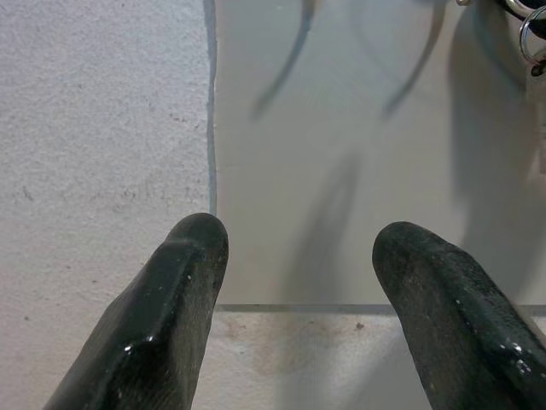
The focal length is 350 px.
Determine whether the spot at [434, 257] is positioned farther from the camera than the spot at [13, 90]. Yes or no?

no

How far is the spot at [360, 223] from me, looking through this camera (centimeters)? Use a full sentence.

The photo places the spot at [360, 223] at a depth of 20.1 cm.

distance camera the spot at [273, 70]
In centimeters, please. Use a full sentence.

The depth of the spot at [273, 70] is 17.1 cm.

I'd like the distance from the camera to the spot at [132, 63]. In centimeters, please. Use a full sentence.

The estimated depth of the spot at [132, 63] from the camera is 16.8 cm.

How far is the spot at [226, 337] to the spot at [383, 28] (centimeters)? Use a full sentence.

A string stretched from the spot at [226, 337] to the spot at [383, 28] would measure 20.0 cm.

